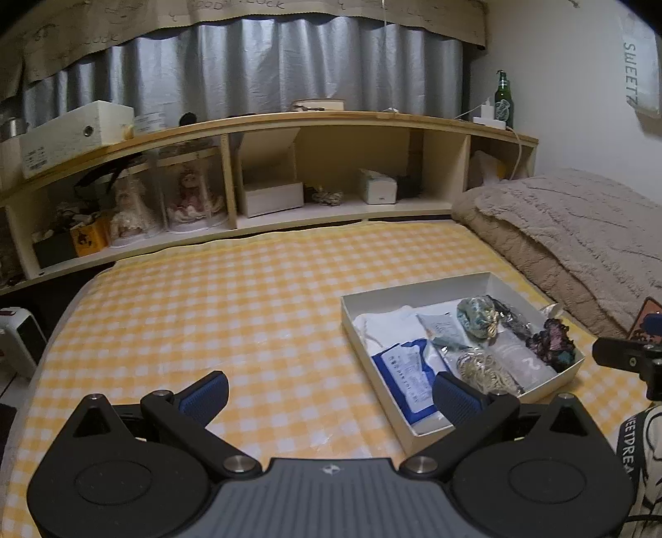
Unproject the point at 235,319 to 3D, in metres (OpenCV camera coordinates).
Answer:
(-0.161, 0.029, 0.508)

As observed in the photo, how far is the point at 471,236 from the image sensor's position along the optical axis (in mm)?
785

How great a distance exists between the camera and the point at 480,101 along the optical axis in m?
1.031

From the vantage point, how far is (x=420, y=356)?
37.3cm

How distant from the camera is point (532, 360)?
36.9 centimetres

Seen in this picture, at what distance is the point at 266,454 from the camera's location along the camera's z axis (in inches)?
12.40

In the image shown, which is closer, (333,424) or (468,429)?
(468,429)

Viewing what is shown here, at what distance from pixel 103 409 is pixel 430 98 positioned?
1305 millimetres

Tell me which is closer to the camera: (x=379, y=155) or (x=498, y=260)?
(x=498, y=260)

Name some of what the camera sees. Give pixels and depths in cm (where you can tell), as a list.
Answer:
- yellow checked bedspread (215,306): 53.2 cm
- white heater (19,339)
- patterned drawstring pouch (478,317): 44.1 cm
- shallow white box (451,282): 54.0 cm
- folded beige blanket (579,232): 49.9 cm
- dark scrunchie (552,342): 37.5 cm

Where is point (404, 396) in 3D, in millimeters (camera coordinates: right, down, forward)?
(82, 105, 326)

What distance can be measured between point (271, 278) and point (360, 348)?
26.7cm

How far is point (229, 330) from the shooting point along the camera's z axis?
0.486 metres

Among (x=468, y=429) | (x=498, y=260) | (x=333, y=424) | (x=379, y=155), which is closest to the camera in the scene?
(x=468, y=429)

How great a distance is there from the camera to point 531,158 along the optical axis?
2.868 ft

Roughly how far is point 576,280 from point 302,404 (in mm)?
607

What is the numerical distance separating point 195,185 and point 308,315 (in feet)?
1.705

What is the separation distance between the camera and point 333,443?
1.088 ft
